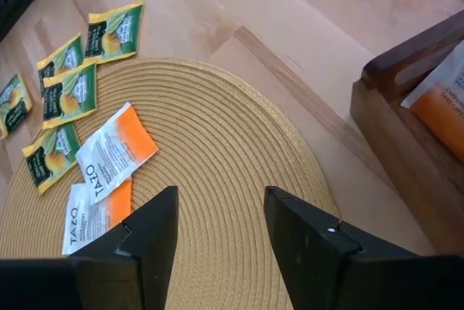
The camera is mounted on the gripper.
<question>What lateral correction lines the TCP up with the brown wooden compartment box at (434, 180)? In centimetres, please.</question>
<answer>Right: 9.2 centimetres</answer>
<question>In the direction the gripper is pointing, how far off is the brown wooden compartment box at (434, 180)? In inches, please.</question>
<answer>About 0.6 inches</answer>
